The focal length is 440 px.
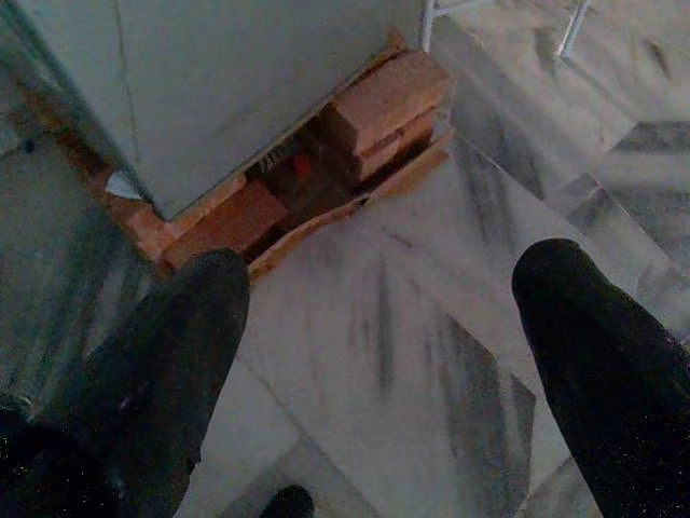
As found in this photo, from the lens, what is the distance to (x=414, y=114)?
0.730 m

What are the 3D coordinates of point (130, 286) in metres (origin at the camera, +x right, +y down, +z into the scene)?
(-0.366, 0.052, 0.744)

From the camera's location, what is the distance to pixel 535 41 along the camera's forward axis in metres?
1.014

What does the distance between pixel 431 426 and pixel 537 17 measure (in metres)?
0.978

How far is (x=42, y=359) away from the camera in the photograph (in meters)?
0.698

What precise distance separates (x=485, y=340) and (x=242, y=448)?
43.3 cm

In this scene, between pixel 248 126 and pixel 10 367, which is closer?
pixel 248 126

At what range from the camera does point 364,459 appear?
0.662 meters

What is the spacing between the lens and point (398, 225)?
817 mm

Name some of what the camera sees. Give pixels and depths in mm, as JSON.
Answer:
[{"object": "bricks", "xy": [377, 103], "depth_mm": 685}]

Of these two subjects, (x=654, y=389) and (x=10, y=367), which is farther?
(x=10, y=367)

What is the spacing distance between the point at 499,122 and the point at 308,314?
580 millimetres

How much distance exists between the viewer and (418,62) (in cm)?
72.2

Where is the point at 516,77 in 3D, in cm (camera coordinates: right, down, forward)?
(38.9, -40.4, 97.2)

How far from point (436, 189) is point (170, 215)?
507 millimetres

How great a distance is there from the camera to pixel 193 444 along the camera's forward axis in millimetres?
69

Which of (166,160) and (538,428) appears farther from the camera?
(538,428)

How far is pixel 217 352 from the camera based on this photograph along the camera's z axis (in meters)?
0.079
